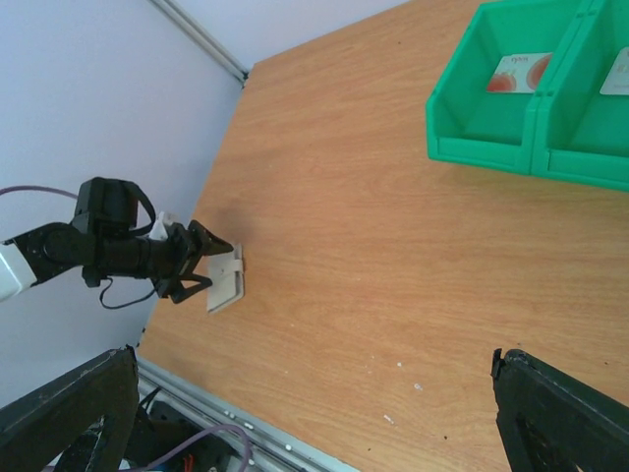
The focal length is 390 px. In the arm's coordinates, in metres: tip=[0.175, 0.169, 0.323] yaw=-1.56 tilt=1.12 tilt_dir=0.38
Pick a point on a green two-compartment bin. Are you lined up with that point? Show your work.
Green two-compartment bin: pixel (564, 132)
Spot straight below the gripper: (547, 435)
Offset right in the picture ≈ 0.094 m
Offset up in the picture ≈ 0.258 m
Picture right, in the arm's axes = (cos(yaw), sin(yaw)) = (cos(-1.56), sin(-1.56)) = (0.011, -1.000)
Picture up, in the arm's axes = (-sin(yaw), cos(yaw)) = (1.000, 0.011)
Move = offset right * picture right + offset up * picture up = 0.094 * (0.011, -1.000) + 0.258 * (1.000, 0.011) = (0.259, -0.091) m
New position = tip + move = (0.175, 0.169) + (0.259, -0.091) = (0.434, 0.078) m
Distance to move = sqrt(0.259^2 + (-0.091)^2) = 0.275 m
Lined up (within 0.02 m)? 0.275 >= 0.02, so no
